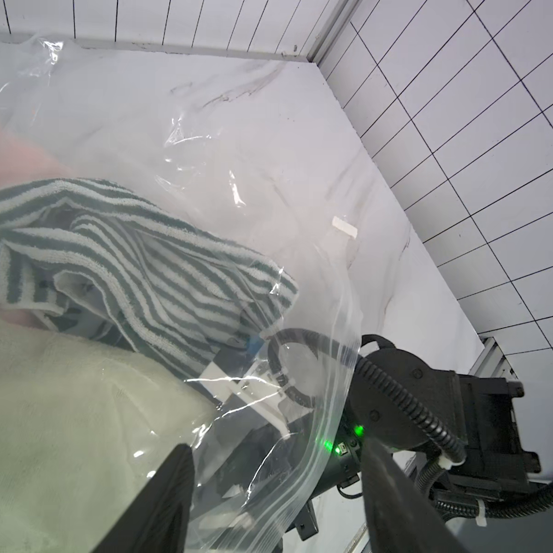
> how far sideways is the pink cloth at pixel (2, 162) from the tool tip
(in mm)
left 269 millimetres
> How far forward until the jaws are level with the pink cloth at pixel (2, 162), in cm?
27.5 centimetres
